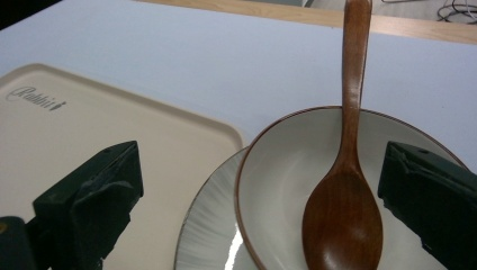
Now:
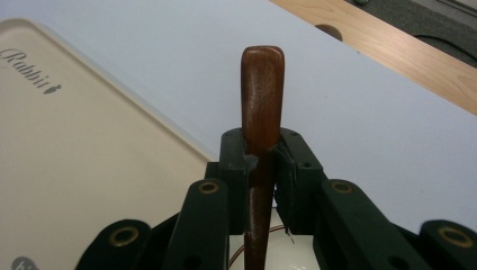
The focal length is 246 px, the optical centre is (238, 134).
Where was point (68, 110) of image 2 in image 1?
[71, 118]
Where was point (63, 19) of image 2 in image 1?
[70, 61]
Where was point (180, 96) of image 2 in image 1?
[177, 87]
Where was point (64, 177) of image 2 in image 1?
[66, 170]
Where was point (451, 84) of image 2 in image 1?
[428, 36]
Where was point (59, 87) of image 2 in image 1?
[64, 103]
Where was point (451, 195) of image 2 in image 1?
[474, 105]
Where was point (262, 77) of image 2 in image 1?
moved
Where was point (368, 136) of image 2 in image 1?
[366, 79]
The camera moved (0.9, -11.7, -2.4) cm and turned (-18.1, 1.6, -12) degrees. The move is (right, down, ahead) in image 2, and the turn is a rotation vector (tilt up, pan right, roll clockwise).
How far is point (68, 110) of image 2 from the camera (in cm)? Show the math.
In image 1: (71, 118)
Lens distortion: small
Corrected for the turn = (71, 118) rotated by (18.1, -1.6, 12) degrees = (60, -6)
Disparity in y = -6 - 110 = -116 px
Pixels from centre = -6 - 134 = -140 px
Depth = (focal length * move down - pixels from centre * move ahead) / disparity = (246 * (-11.7) - (-140) * (-2.4)) / (-116) = (-2878.2 - 336) / (-116) = -3214.2 / (-116) = 27.7 cm
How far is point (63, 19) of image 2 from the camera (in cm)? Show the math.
In image 1: (70, 61)
Lens distortion: small
Corrected for the turn = (70, 61) rotated by (18.1, -1.6, 12) degrees = (58, -83)
Disparity in y = -83 - 19 = -102 px
Pixels from centre = -83 - 134 = -217 px
Depth = (focal length * move down - pixels from centre * move ahead) / disparity = (246 * (-11.7) - (-217) * (-2.4)) / (-102) = (-2878.2 - 520.8) / (-102) = -3399 / (-102) = 33.3 cm
